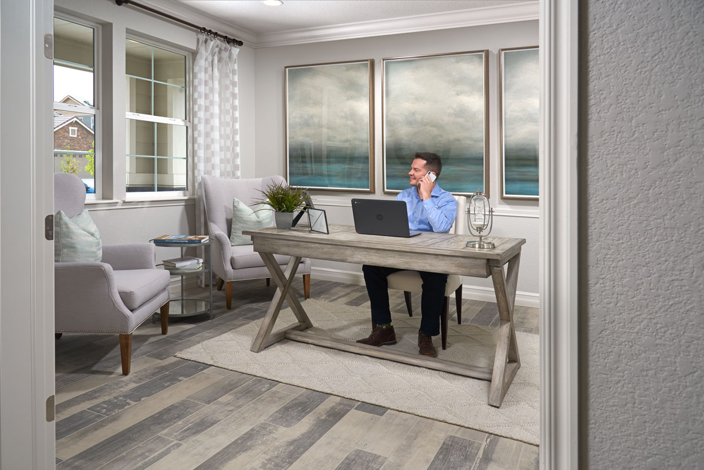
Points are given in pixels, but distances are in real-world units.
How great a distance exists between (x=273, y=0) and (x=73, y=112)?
179 centimetres

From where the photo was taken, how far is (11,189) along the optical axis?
1.30 m

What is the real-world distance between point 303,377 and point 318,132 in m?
2.96

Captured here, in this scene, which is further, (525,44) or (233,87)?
(233,87)

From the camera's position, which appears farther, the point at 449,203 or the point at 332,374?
the point at 449,203

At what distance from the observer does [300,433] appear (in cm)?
203

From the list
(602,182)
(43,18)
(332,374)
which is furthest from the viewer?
(332,374)

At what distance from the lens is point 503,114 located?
13.5ft

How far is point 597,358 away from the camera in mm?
785

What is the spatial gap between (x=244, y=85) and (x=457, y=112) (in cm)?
226

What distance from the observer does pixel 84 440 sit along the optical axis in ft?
6.34

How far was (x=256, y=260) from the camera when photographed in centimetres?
395

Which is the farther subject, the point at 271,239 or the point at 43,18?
the point at 271,239

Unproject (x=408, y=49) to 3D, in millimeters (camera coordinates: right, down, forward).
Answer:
(517, -1695, 4512)

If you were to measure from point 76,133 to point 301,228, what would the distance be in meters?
2.07

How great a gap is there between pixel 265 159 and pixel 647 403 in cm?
489

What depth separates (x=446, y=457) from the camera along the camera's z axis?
1859 millimetres

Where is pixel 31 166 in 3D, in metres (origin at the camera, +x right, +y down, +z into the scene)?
(-0.87, -0.19, 1.35)

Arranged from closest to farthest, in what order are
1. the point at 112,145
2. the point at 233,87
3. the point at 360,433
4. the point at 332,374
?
the point at 360,433 < the point at 332,374 < the point at 112,145 < the point at 233,87

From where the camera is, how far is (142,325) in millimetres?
3457

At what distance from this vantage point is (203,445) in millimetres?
1916

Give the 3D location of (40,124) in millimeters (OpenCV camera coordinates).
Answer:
(-860, -306, 1361)

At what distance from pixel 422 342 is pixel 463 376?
355 millimetres
